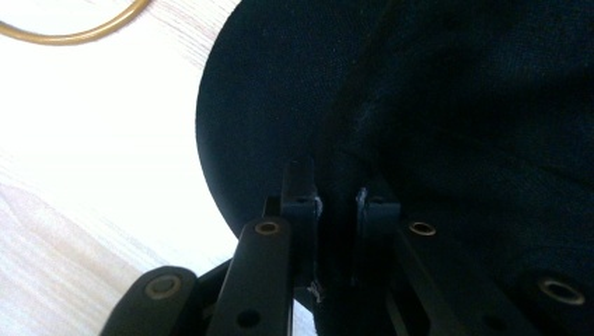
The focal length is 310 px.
Could you estimate how far the surface at [503, 55] is from the camera, in millimetres? Leave out the unit.
114

Could you estimate how far the surface at [394, 177] is from the camera, in millimetres? Leave out the unit.
138

Could you estimate how far the surface at [198, 228] is from the camera, in millimetres? Leave out the unit.
193

Could you estimate how far the surface at [488, 177] is from the camera, in millimetres? Leave out the unit.
131

Could you estimate how far the surface at [478, 87] is from the camera, in millimetres? Leave out the unit.
122

